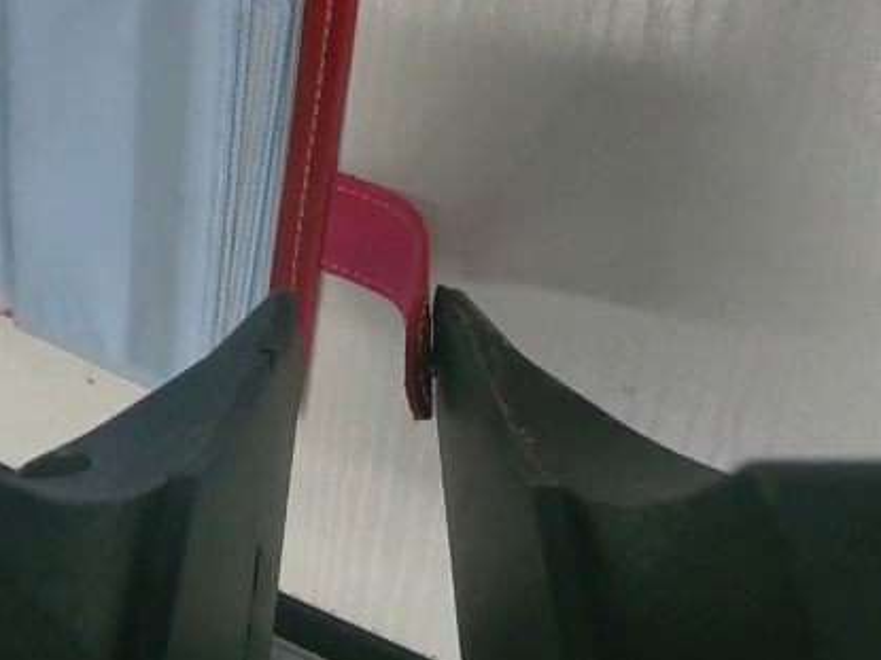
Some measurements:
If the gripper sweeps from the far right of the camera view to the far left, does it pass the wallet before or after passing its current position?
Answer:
After.
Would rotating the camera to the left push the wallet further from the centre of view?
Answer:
No.
